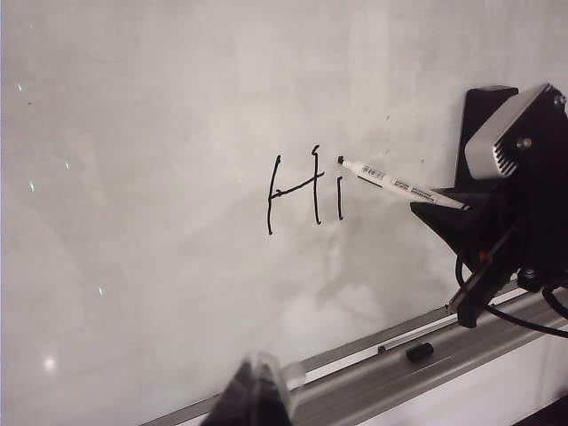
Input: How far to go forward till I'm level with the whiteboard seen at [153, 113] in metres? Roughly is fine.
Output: 0.24
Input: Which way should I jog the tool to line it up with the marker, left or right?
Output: right
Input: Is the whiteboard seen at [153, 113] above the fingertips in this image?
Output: yes
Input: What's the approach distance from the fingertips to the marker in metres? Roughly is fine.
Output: 0.27
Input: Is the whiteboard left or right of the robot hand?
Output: left
